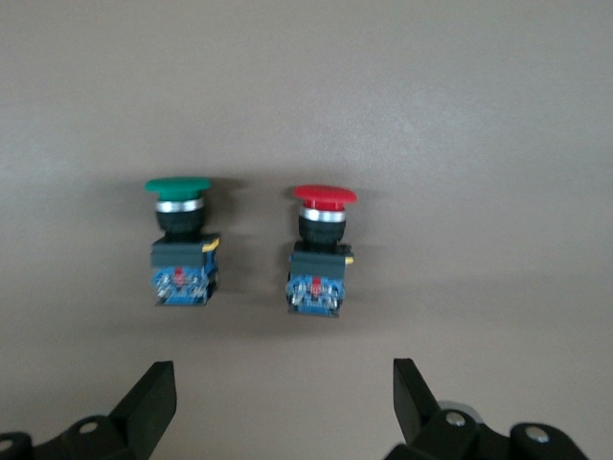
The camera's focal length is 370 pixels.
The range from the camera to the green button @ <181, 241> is 231 millimetres.
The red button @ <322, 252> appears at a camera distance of 229 millimetres.
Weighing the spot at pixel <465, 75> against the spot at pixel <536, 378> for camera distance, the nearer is the spot at pixel <465, 75>.
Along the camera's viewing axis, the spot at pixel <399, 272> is 255 millimetres out.
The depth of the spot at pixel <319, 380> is 270 millimetres.
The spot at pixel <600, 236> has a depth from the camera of 248 millimetres.
